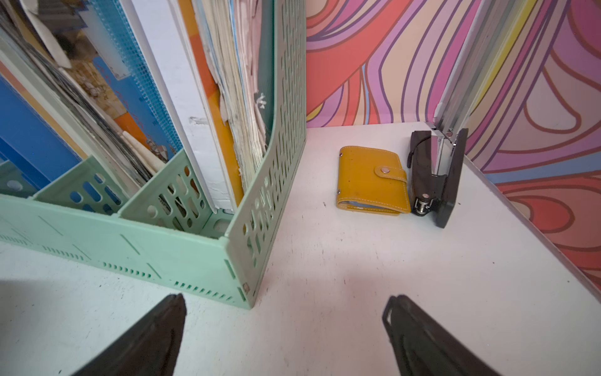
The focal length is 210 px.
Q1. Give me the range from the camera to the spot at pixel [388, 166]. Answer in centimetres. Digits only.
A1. 28.2

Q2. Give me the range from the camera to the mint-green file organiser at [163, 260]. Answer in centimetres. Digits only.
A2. 16.0

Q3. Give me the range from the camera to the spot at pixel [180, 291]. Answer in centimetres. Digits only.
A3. 19.4

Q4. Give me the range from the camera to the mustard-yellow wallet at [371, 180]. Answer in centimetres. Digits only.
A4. 26.7

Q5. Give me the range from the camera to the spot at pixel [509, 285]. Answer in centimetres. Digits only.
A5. 18.5

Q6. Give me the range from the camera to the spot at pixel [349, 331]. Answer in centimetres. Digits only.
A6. 16.5

